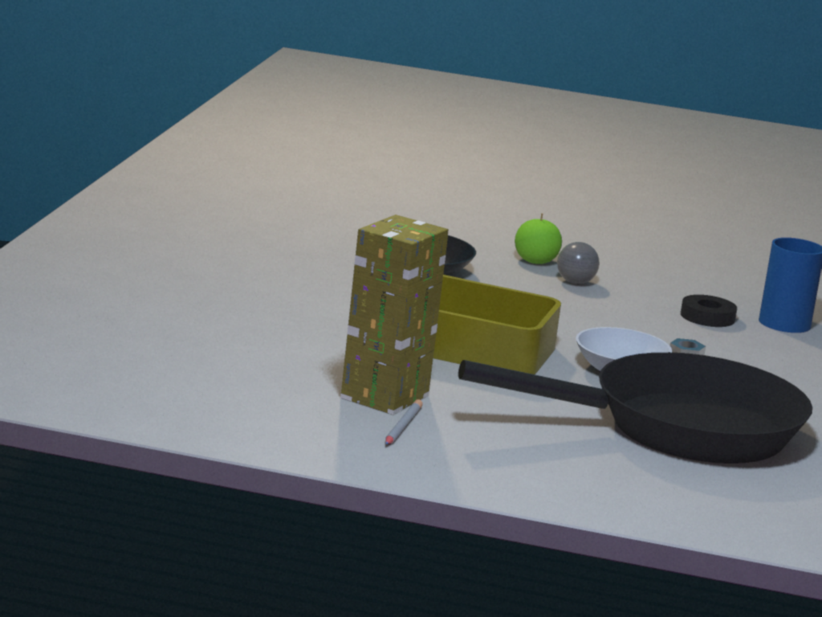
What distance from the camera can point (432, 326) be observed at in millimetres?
2296

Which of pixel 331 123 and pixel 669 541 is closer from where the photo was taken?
pixel 669 541

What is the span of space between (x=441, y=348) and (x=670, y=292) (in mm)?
470

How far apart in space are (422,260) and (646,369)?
337 millimetres

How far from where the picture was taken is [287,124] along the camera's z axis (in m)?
3.397

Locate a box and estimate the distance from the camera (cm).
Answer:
[393, 313], 223.6 cm

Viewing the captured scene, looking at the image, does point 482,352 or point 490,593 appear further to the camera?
point 490,593

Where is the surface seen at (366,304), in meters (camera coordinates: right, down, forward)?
(-0.048, -0.004, 2.251)

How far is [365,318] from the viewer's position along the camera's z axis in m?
2.256

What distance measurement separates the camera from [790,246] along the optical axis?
2708 millimetres

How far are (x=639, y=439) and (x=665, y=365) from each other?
0.176 m

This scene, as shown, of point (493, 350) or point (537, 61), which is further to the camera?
point (537, 61)

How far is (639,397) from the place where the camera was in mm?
2390

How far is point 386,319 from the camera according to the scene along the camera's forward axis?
7.356 feet

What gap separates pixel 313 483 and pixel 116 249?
71.8cm

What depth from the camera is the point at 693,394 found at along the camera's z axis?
241.6 cm

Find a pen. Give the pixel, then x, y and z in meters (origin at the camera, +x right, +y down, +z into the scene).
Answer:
[404,422], at (-0.007, 0.122, 2.229)

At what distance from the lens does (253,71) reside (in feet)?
12.216

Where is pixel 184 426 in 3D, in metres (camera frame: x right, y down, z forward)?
(-0.239, 0.124, 2.177)
